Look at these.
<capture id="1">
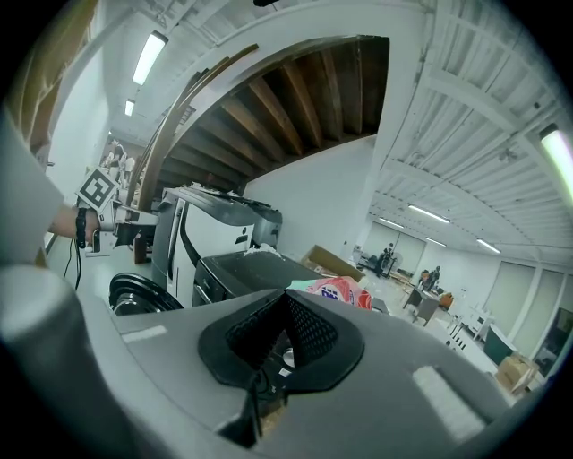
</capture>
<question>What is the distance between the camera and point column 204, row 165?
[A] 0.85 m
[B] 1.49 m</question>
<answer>B</answer>
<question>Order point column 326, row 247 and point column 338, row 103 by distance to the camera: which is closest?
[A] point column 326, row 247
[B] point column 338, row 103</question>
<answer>B</answer>
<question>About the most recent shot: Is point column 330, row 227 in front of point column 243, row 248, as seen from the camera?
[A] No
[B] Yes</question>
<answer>A</answer>
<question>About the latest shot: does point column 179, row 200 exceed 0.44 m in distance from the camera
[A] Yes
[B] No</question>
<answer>A</answer>
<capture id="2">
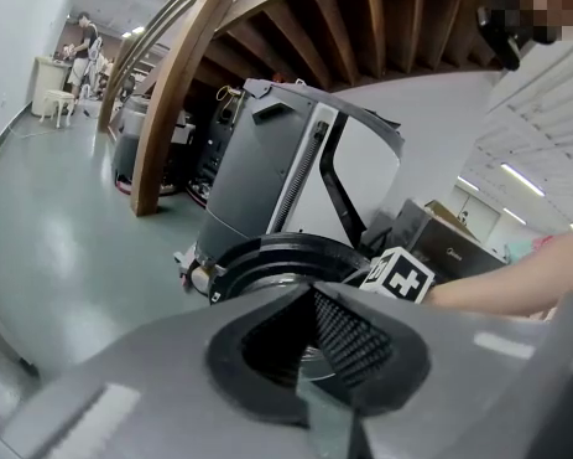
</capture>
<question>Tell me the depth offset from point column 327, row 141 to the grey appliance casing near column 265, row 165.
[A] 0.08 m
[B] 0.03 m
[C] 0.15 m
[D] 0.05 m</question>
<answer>A</answer>
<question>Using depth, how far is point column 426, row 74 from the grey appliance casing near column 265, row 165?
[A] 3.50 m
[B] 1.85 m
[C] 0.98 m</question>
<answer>B</answer>
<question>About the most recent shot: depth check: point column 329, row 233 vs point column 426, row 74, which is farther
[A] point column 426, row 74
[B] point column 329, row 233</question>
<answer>A</answer>
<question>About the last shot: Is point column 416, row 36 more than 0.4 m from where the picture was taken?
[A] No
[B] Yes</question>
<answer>B</answer>
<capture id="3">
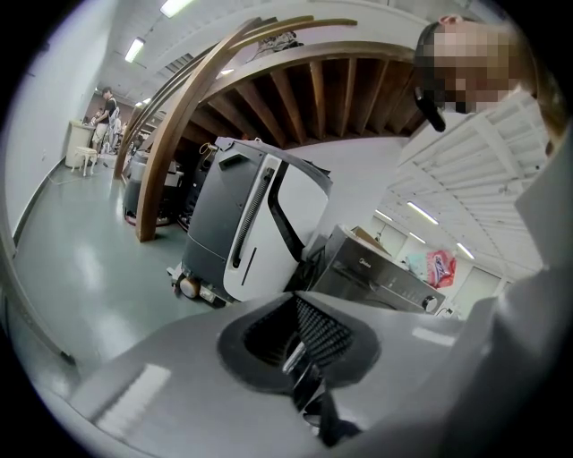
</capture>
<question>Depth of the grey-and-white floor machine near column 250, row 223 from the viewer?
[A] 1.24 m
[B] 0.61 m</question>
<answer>B</answer>
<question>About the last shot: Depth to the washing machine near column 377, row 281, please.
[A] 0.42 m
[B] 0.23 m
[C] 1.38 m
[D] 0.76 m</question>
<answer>A</answer>
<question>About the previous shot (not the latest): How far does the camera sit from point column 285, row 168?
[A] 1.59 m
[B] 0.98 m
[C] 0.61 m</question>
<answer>C</answer>
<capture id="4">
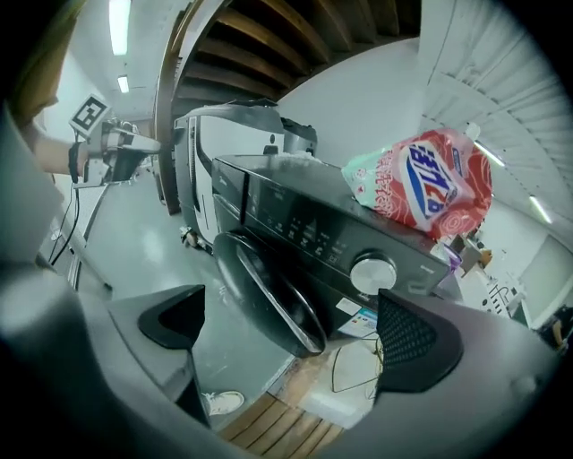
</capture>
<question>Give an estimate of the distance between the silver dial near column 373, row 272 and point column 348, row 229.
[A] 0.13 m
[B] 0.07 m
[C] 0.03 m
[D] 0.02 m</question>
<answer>B</answer>
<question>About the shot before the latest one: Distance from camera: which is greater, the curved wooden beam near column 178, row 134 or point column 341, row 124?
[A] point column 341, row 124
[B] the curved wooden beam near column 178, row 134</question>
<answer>A</answer>
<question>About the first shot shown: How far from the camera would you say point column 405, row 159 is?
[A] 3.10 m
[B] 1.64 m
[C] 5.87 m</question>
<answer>B</answer>
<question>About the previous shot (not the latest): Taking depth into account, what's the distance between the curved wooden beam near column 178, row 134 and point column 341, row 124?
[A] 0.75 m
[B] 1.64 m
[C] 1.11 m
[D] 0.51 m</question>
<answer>B</answer>
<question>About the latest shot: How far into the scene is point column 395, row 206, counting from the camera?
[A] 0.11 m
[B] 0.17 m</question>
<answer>B</answer>
